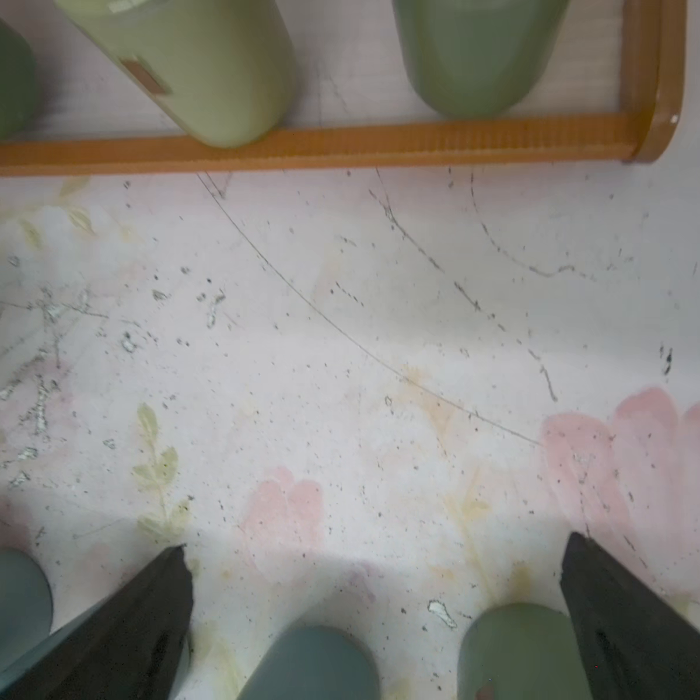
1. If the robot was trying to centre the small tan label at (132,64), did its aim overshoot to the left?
no
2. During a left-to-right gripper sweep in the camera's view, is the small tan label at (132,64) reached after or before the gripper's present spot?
before
